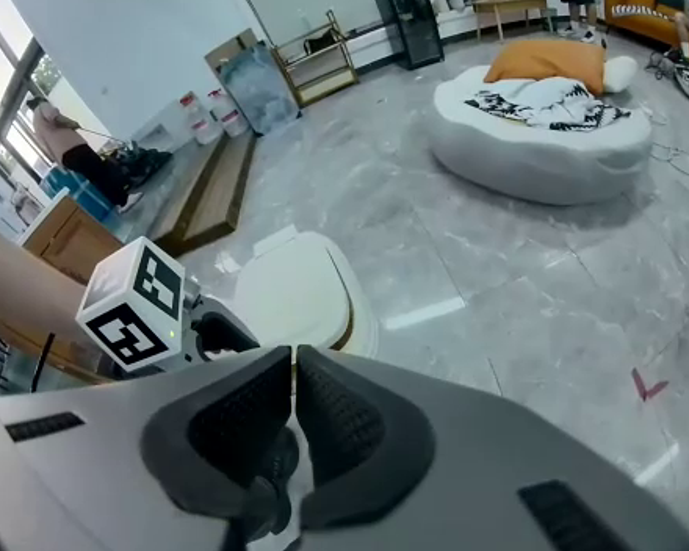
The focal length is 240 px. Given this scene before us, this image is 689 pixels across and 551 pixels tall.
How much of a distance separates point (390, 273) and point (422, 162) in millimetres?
602

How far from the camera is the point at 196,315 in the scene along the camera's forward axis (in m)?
0.219

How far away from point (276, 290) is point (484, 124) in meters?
0.860

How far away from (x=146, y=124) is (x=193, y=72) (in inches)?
33.17

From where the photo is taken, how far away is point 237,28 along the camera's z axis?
1.410 metres

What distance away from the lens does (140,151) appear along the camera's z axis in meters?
1.793

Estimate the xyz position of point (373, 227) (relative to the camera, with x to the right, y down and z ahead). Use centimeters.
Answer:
(11.6, -18.4, 92.0)

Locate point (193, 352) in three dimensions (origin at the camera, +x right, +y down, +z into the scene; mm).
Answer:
(-139, 79, 195)

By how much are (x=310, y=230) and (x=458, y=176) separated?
673 mm

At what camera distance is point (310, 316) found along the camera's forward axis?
338 mm

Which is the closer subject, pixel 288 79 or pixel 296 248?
pixel 296 248

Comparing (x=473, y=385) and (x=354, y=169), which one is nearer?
(x=473, y=385)

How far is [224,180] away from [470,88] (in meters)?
1.582

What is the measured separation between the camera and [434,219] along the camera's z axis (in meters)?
0.849

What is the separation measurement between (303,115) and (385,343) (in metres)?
2.140

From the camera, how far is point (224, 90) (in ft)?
5.666

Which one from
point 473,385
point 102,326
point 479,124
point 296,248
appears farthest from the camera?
point 479,124

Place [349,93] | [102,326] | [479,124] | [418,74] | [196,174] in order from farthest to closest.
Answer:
[349,93] → [418,74] → [196,174] → [479,124] → [102,326]

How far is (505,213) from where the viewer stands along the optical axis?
2.509ft

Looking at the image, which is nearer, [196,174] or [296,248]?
[296,248]

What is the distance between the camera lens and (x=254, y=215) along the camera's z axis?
1231mm

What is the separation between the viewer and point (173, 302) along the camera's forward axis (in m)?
0.163

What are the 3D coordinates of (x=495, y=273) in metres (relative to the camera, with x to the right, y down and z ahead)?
(0.458, 0.005, 0.685)
